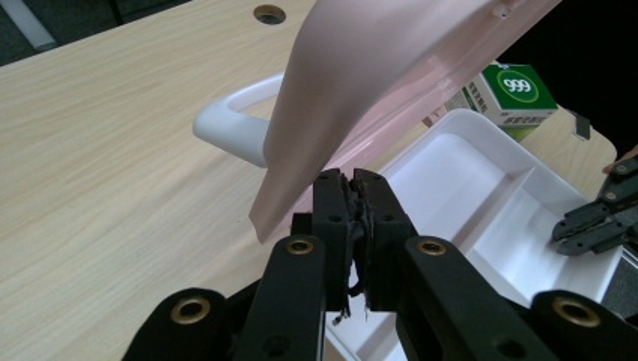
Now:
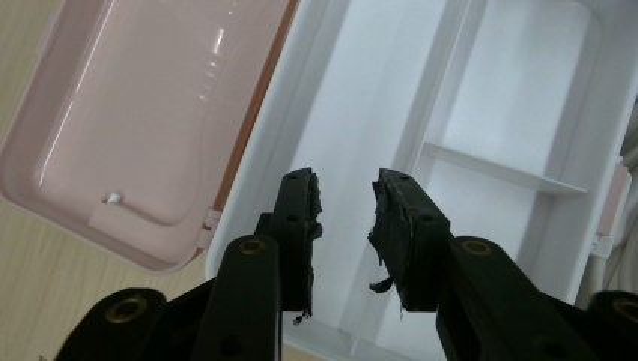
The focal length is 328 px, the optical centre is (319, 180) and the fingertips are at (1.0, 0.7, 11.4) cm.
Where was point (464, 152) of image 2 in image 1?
[487, 261]
